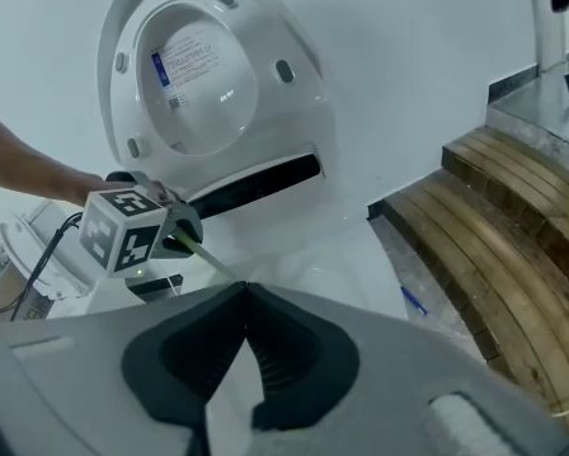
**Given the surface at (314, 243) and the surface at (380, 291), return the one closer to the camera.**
The surface at (380, 291)

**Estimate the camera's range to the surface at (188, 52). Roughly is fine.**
9 inches

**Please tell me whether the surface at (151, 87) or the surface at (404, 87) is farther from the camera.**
The surface at (404, 87)

